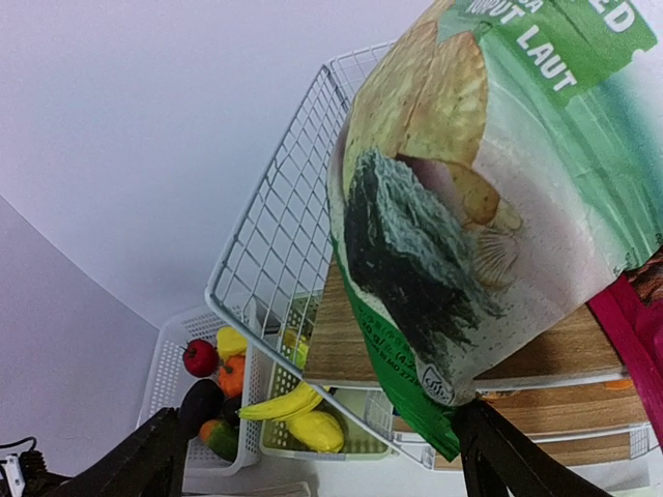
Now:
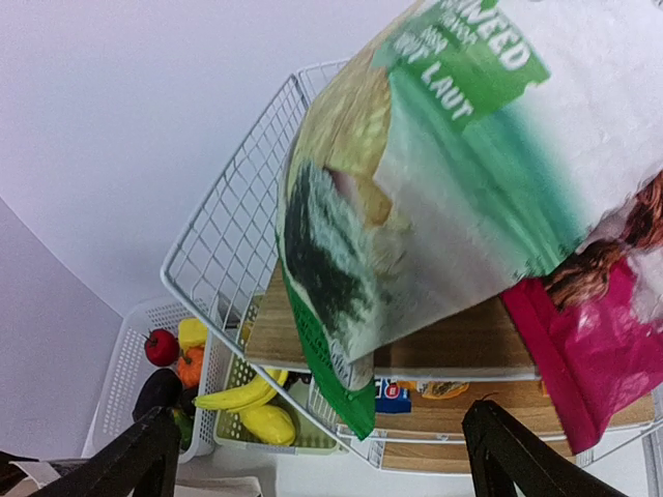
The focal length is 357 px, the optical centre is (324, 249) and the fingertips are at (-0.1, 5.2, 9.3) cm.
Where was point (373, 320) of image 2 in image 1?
[481, 340]
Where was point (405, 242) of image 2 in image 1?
[517, 244]
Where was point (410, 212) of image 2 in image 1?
[521, 207]
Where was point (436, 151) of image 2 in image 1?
[540, 131]
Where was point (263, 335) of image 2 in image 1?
[323, 353]
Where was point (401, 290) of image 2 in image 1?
[513, 301]
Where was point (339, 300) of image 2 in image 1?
[434, 318]
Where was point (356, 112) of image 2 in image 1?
[437, 87]
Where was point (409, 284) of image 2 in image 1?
[522, 293]
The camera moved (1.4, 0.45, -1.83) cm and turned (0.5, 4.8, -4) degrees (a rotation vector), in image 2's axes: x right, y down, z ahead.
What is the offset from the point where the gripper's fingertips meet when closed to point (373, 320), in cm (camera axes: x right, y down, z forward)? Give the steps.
In image 1: (481, 340)
Lens distortion: too large to triangulate
Estimated depth ≈ 9.3 cm
Right of the camera = (x - centre x) × depth / focal length = (373 - 324) × 9.3 / 357 = 1.3 cm
Down from the camera = (y - centre y) × depth / focal length = (320 - 249) × 9.3 / 357 = 1.8 cm
Offset = (right, down, depth) - fingertips = (1.3, 1.8, 9.3) - (-0.1, 5.2, 9.3) = (1.4, -3.4, 0.0) cm
If I closed now, would that point be between the fingertips? no
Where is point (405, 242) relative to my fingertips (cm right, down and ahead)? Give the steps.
In image 1: (517, 244)
Lens distortion: too large to triangulate
Estimated depth ≈ 8.9 cm
Right of the camera = (x - centre x) × depth / focal length = (405 - 324) × 8.9 / 357 = 2.0 cm
Down from the camera = (y - centre y) × depth / focal length = (242 - 249) × 8.9 / 357 = -0.2 cm
Offset = (right, down, depth) - fingertips = (2.0, -0.2, 8.9) - (-0.1, 5.2, 9.3) = (2.1, -5.4, -0.4) cm
If I closed now, would that point be between the fingertips? no
